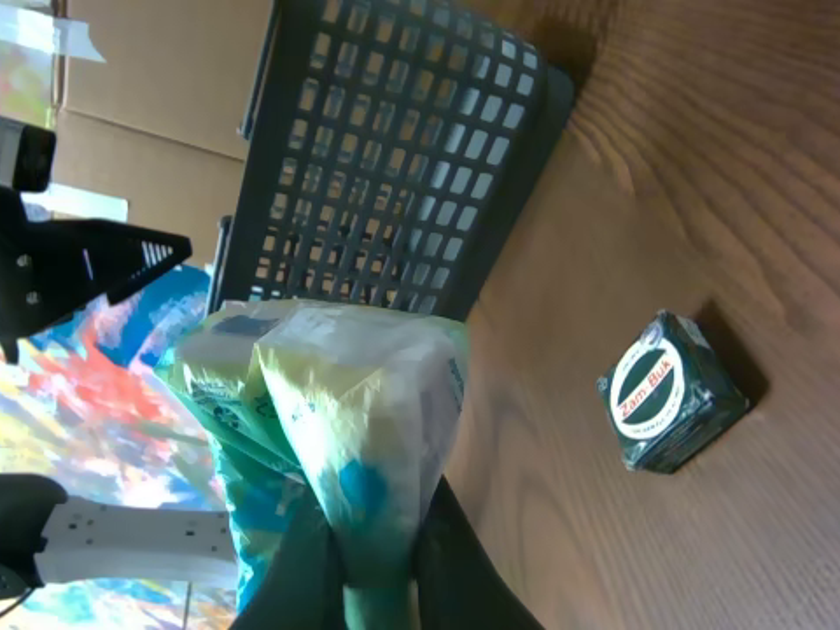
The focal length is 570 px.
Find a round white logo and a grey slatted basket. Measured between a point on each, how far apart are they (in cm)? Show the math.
Round white logo: pixel (643, 417), depth ≈ 29.9 cm
Grey slatted basket: pixel (413, 104), depth ≈ 49.5 cm
Offset across the image ≈ 25.9 cm
Depth offset = 49.5 − 29.9 = 19.6 cm
Total distance = √(offset across the image² + depth offset²) = √(25.9² + 19.6²) = 32.5 cm
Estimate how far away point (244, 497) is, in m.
0.10
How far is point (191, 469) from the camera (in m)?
1.32
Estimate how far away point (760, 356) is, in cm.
26.6
